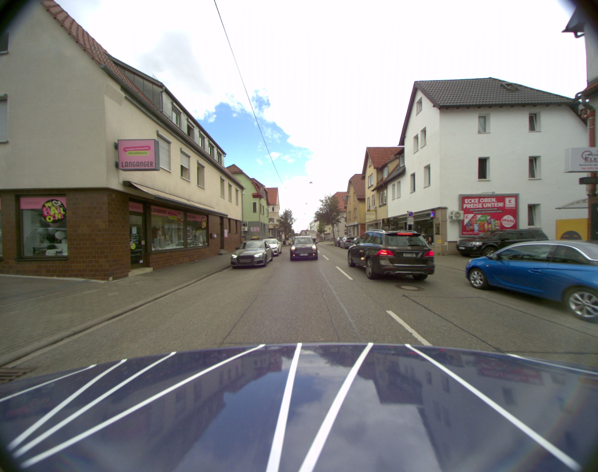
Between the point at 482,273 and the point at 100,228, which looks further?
the point at 100,228

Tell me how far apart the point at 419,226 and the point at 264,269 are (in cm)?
1394

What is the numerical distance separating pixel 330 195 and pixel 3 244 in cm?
3361

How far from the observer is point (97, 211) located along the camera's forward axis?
687 cm

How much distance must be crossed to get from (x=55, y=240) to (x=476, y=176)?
2156 centimetres

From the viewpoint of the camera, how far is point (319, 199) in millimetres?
37511

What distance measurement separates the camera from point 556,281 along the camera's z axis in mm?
4211

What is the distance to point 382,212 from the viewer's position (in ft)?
80.2

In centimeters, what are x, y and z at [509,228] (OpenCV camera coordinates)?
(1368, -67, 1373)

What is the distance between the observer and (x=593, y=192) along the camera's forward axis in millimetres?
6694

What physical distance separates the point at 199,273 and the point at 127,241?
2.93m

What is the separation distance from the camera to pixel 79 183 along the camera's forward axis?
6.71 metres

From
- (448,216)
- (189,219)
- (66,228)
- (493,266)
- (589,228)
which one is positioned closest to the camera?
(493,266)

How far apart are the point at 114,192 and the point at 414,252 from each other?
9.62m

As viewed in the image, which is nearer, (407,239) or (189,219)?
(407,239)

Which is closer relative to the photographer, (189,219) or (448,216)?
(189,219)

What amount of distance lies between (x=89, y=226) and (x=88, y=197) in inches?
37.2

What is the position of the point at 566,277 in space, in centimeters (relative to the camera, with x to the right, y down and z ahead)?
(515, 75, 407)

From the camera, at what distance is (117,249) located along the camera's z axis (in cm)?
733

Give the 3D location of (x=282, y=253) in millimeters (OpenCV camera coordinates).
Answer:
(-1657, 1473, 20204)

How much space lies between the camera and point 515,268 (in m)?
5.01

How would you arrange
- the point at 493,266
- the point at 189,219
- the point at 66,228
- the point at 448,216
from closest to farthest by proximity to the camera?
the point at 493,266
the point at 66,228
the point at 189,219
the point at 448,216

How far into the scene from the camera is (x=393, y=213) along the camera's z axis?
21.1 meters
